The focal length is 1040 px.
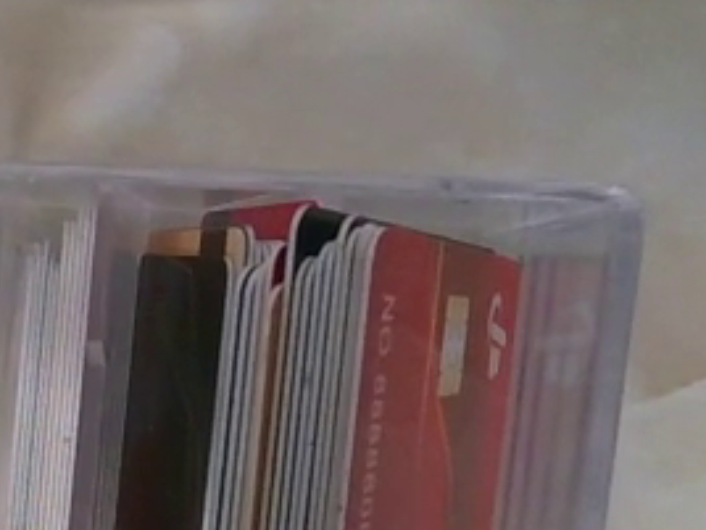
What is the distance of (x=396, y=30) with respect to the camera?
182mm

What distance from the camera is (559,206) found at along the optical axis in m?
0.174

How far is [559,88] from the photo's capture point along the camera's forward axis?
0.573 feet

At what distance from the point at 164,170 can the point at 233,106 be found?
0.017 meters

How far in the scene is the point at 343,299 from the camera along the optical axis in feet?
0.378

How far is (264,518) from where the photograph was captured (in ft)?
0.384

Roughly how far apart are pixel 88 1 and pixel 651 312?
11.5 centimetres

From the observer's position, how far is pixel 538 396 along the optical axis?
0.173 meters

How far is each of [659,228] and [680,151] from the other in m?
0.012

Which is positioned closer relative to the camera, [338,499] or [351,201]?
[338,499]

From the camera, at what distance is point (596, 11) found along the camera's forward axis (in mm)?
174

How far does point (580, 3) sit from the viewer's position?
17.5 cm

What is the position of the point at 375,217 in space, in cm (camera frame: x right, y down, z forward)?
(0.3, -0.8, 18.1)

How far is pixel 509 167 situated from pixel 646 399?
42 mm

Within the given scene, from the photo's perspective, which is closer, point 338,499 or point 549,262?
point 338,499

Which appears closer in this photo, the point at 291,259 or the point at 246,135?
the point at 291,259

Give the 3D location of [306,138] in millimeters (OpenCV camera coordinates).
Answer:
(-9, -22, 185)

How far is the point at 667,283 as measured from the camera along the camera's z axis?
0.556ft

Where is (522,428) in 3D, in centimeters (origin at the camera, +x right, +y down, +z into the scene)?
(2.7, 2.7, 17.3)

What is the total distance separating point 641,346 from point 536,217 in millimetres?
26

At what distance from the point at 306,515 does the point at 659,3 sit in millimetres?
102
